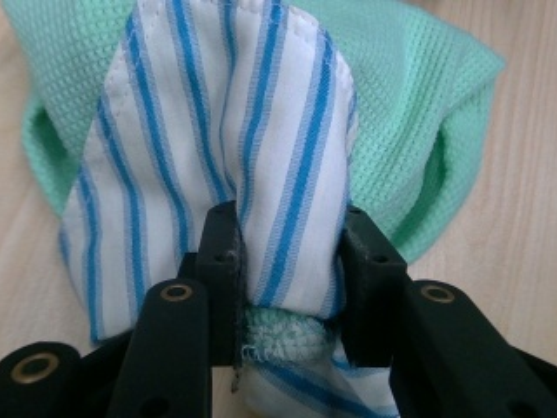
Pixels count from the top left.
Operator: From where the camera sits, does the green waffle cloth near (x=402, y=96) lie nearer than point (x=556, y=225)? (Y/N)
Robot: Y.
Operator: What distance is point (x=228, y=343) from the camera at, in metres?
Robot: 0.076m.
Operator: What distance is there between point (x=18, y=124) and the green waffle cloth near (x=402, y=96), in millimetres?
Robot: 130mm.
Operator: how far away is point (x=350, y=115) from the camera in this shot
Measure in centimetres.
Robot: 9.3cm.
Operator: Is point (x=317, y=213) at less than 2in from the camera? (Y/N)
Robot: N.
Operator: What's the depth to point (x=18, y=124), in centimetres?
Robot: 12.9cm.
